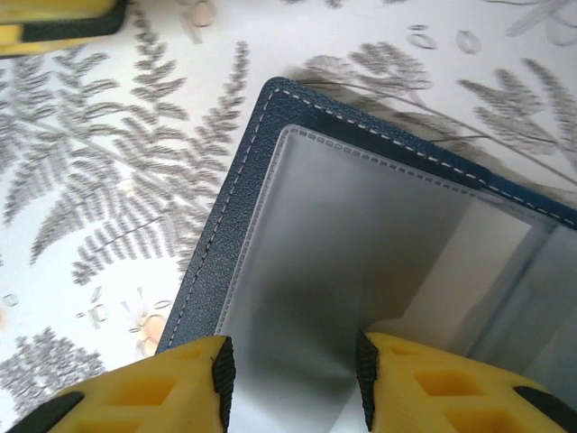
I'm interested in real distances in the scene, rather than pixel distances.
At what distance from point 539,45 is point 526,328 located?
0.066 metres

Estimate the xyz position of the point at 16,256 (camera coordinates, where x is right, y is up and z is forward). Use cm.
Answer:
(-10.6, -1.6, 13.5)

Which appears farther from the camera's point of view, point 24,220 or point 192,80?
point 24,220

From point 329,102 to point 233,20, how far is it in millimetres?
38

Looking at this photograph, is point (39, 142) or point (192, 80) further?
point (39, 142)

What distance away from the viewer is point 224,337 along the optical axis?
0.087 metres

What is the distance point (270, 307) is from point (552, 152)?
8.0 cm

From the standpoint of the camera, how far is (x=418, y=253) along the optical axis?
89mm

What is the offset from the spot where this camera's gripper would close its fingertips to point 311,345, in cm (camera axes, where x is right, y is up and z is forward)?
(0.5, -0.1, 0.7)

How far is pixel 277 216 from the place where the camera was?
0.098 meters

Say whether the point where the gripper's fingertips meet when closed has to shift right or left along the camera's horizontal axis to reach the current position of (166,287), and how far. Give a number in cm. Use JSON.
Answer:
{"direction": "left", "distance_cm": 4.2}

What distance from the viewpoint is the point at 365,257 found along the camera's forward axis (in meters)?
0.092

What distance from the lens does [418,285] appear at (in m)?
0.090

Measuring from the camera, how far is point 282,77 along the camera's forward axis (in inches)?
3.68

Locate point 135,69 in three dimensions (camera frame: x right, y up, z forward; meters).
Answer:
(-0.049, 0.046, 0.110)

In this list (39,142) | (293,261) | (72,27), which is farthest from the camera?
(39,142)

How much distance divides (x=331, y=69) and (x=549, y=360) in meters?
0.090

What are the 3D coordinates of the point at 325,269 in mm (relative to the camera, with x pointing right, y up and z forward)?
(9, -14, 96)

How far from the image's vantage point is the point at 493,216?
0.272 feet

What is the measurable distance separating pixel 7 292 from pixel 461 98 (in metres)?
0.173

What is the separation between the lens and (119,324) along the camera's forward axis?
0.123 meters

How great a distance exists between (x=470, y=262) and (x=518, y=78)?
44 mm

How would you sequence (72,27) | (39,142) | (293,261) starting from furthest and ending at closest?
(39,142), (293,261), (72,27)

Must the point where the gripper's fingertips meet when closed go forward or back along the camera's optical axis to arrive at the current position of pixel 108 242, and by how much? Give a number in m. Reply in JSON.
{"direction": "forward", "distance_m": 0.027}

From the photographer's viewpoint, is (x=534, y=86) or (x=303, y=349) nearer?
(x=534, y=86)

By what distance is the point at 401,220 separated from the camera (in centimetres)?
8.8

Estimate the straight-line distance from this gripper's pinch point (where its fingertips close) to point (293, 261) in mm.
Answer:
24
